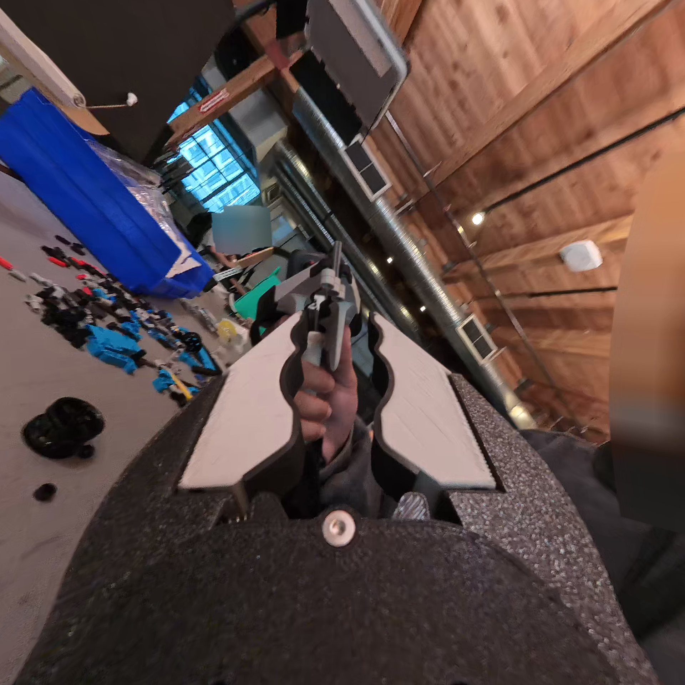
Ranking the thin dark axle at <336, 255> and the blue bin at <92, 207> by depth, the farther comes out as the blue bin.
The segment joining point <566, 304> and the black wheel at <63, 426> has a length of 13.9 feet.
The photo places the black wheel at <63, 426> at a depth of 0.5 feet.
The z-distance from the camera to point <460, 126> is 9.5 feet.
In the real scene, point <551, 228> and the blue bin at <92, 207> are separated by 11.8 feet, point to point.
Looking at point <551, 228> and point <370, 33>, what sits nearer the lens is point <370, 33>.
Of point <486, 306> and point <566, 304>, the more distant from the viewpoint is point <486, 306>.
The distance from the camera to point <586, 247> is 7.4 feet.
